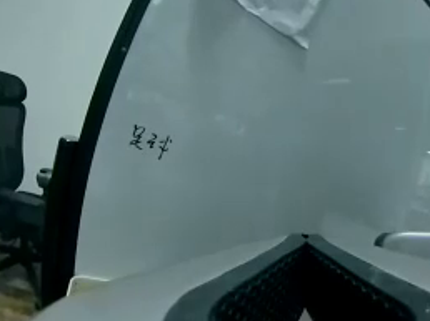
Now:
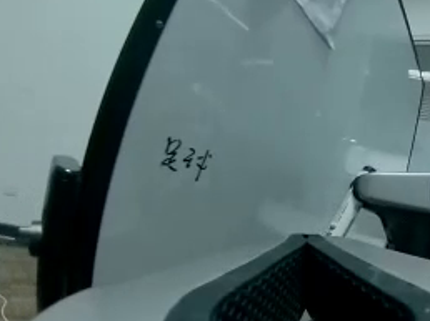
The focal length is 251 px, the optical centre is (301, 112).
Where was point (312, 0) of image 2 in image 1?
[272, 8]
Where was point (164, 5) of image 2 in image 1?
[127, 35]
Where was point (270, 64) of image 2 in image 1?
[227, 68]
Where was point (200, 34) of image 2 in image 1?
[156, 52]
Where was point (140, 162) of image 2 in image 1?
[114, 147]
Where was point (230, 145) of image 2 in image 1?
[190, 134]
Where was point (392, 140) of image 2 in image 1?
out of view
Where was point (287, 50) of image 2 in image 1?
[246, 55]
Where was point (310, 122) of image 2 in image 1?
[286, 118]
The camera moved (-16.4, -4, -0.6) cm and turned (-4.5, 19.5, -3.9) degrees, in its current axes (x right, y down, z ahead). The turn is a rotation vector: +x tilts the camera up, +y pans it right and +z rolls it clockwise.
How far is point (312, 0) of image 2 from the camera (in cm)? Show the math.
Same point in image 1: (272, 8)
Lens distortion: too large to triangulate
Depth ≈ 32.5 cm
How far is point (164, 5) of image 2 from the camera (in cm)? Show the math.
Same point in image 1: (127, 35)
Lens distortion: too large to triangulate
Depth ≈ 17.0 cm
